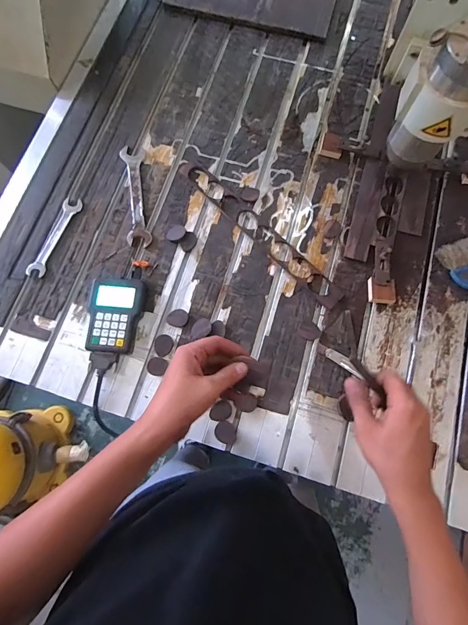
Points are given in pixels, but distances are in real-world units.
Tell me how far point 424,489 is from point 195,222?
624mm

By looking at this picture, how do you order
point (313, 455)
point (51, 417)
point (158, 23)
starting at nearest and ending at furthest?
point (313, 455), point (158, 23), point (51, 417)

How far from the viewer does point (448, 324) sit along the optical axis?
27.96 inches

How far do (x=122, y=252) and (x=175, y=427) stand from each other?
49.5cm

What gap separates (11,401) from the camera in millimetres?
1424

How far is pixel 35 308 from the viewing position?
74.1 centimetres

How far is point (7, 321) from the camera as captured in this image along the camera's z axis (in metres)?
0.742

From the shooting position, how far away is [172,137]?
0.822 meters

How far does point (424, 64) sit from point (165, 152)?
0.547 metres

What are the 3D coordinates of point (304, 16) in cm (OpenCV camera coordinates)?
(18.8, -78.2, 86.6)

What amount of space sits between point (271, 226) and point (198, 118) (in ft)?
1.108

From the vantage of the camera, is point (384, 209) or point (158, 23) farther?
point (158, 23)

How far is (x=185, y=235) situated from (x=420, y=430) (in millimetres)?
567

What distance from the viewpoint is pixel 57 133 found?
82.4 cm

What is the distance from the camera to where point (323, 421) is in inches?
26.82

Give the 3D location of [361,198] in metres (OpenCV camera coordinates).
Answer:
(0.286, -0.256, 0.762)

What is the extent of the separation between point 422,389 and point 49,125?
101.4 centimetres

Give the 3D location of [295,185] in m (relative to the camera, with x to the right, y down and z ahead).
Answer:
(0.142, -0.293, 0.784)

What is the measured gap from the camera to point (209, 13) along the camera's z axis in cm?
88.8

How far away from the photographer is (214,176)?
792 mm

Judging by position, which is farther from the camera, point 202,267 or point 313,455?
point 202,267

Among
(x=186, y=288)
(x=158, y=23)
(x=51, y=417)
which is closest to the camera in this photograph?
(x=186, y=288)

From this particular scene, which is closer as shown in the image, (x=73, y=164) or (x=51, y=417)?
(x=73, y=164)
